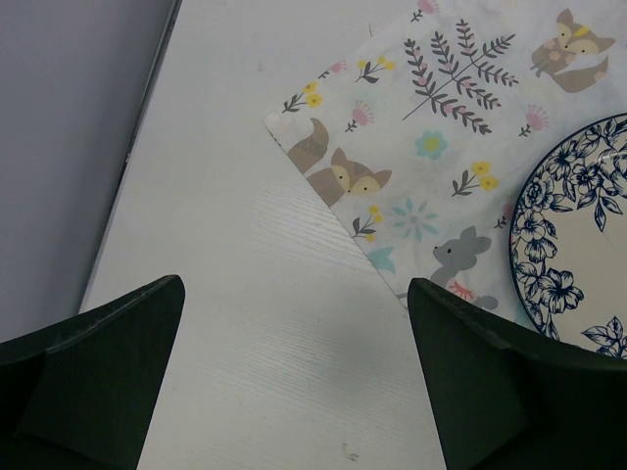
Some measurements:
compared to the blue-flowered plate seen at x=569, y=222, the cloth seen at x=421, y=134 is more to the left in this shot.
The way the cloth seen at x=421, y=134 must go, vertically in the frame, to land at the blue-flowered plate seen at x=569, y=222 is down.
